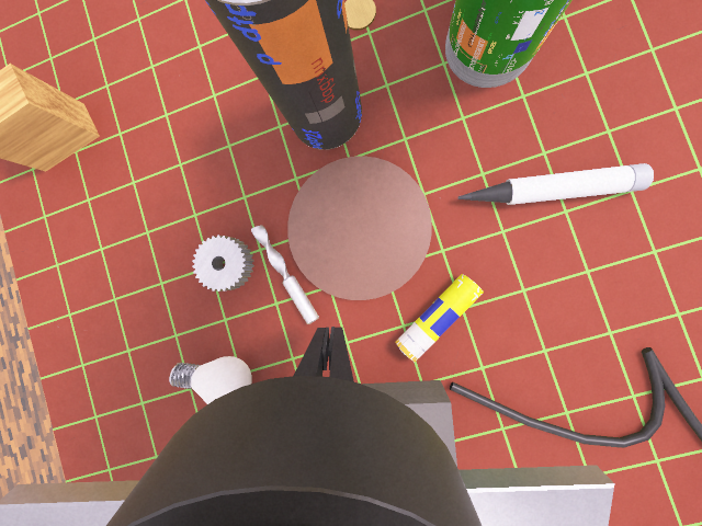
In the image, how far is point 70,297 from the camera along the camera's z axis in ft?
0.839

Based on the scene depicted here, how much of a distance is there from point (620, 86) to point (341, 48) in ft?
0.643

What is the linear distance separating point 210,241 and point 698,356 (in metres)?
0.333

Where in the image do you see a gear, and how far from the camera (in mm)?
(214, 263), 229 mm

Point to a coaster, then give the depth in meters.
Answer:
[360, 228], 0.224 meters

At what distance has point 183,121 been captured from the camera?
0.812 feet

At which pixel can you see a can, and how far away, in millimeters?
(299, 63), 135 millimeters

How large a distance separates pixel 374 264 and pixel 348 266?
0.062ft

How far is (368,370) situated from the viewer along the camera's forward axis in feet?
0.737

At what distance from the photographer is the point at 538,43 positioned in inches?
7.23

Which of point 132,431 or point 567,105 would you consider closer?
point 567,105

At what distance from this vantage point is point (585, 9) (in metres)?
0.213

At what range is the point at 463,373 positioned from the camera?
0.217m

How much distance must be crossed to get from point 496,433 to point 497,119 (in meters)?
0.216

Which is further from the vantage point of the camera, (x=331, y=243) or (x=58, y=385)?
(x=58, y=385)

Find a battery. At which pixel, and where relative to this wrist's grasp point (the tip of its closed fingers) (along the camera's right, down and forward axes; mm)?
[439, 317], offset (68, -3, 38)

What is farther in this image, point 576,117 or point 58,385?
point 58,385

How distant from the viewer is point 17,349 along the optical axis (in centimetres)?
111.0

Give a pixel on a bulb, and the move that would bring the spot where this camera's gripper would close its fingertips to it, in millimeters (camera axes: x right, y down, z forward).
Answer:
(212, 377), offset (-80, 37, 41)

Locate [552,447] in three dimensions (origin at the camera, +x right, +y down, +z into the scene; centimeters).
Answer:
(13.4, 12.3, 20.8)

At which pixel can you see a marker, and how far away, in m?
(567,185), 0.196 m

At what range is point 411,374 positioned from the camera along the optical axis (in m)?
0.221

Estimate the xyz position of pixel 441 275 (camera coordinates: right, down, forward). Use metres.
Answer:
(0.064, 0.009, 0.220)
